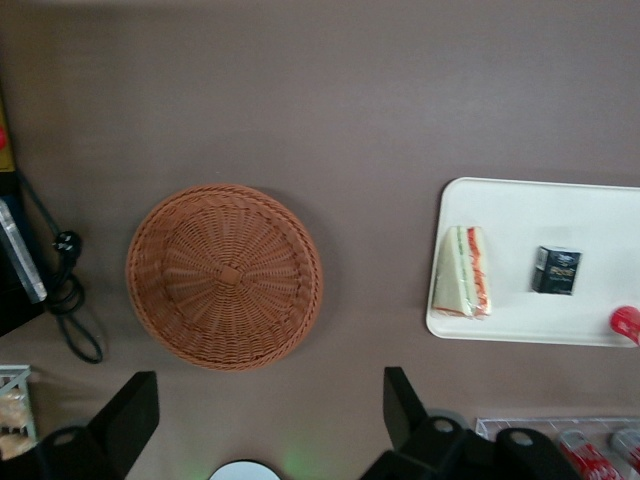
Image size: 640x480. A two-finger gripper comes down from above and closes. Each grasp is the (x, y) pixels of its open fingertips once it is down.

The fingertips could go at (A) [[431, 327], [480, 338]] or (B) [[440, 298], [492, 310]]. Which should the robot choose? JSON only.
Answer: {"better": "B", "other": "misses"}

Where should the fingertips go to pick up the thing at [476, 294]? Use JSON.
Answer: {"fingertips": [[444, 255], [488, 266]]}

